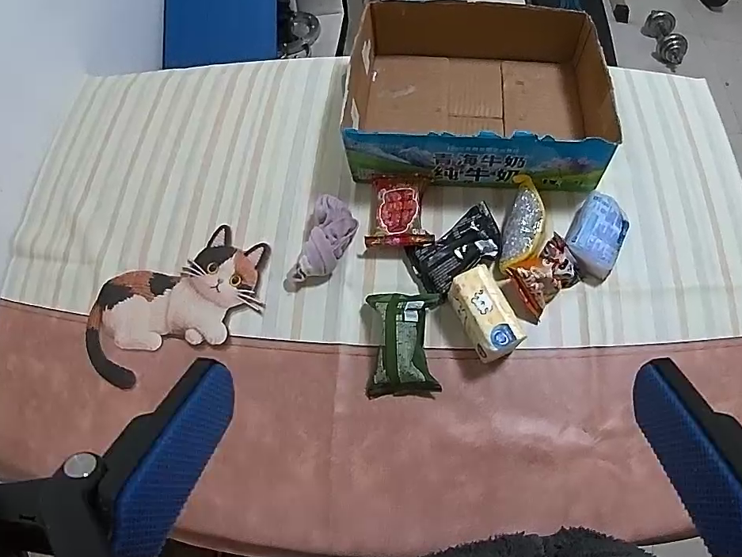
If the blue tissue pack at (600, 232) were slid straight up to the top edge of the photo, would it still be in the right half? -> Yes
If the picture were reflected across its vertical centre line, is the black pack at (458, 246) then to the right or left of the blue tissue pack at (600, 232)? -> Right
Which side edge, right or left, could the yellow tissue pack at (487, 313) reach only after the longer sideways trip? -> Left
